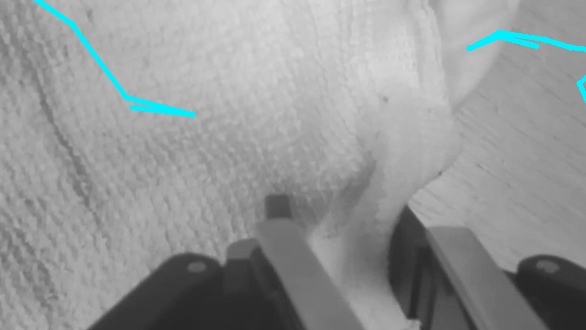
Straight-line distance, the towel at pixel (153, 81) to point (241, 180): 0.040 m.
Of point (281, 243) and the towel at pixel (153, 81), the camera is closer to point (281, 243).
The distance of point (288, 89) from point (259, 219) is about 0.040 m.
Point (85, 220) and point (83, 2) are 0.066 m apart.
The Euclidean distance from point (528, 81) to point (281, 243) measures 0.125 m.
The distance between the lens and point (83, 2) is 0.148 m.
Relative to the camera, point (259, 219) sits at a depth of 0.158 m.
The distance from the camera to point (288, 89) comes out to 0.152 m.
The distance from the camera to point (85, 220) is 0.159 m.
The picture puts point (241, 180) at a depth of 0.157 m.
